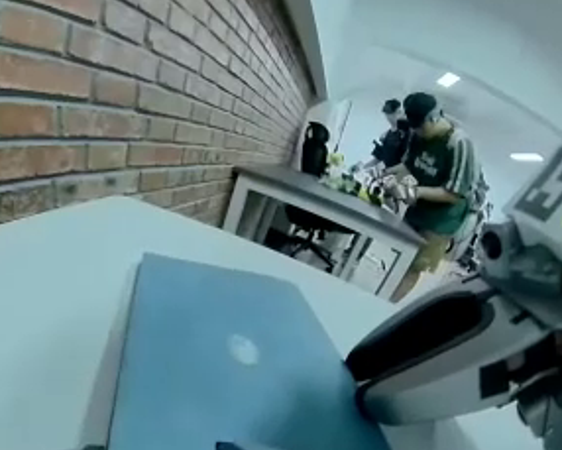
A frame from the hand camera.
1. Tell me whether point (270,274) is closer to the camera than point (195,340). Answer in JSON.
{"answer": false}
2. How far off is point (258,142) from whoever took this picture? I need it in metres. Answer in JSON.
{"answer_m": 1.51}
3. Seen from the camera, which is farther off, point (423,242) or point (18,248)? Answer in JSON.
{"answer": "point (423,242)"}
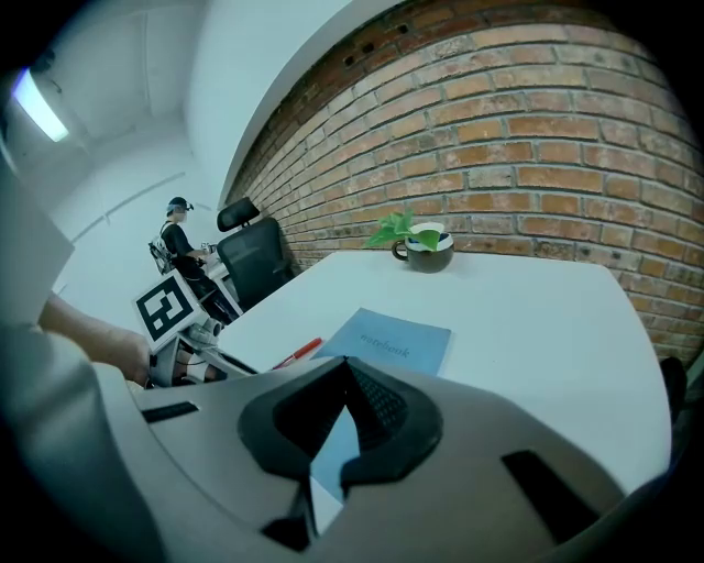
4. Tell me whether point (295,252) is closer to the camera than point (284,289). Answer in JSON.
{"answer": false}
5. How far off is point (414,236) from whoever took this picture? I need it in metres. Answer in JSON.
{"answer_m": 0.27}
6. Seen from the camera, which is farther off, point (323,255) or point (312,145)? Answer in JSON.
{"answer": "point (323,255)"}
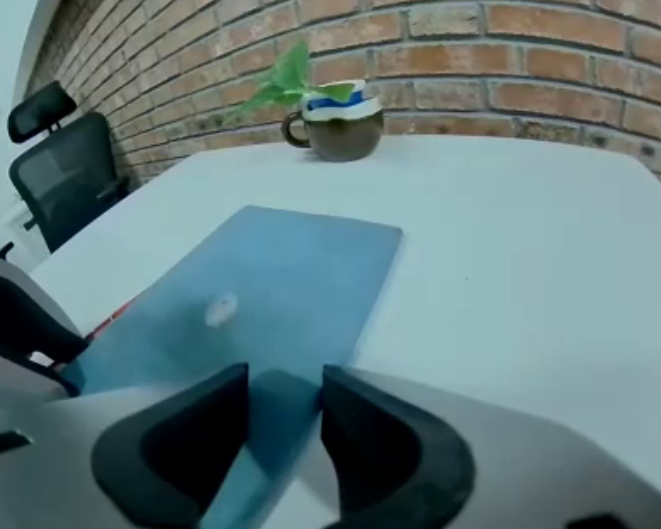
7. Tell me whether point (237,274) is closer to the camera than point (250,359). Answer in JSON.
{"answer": false}
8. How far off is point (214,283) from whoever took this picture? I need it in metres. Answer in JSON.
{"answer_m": 0.15}
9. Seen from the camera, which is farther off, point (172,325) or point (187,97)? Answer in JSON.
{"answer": "point (187,97)"}
